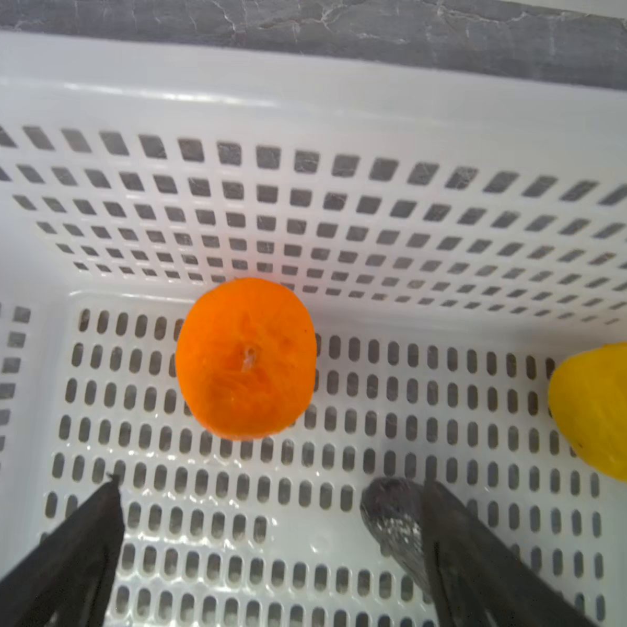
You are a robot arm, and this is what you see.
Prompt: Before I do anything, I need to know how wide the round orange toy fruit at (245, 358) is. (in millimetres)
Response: ~54mm

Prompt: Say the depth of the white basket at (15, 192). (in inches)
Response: ~4.6in

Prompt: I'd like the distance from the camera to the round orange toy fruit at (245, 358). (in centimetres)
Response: ~12.7cm

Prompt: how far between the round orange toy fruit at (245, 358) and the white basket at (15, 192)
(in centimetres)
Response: ~9.3cm

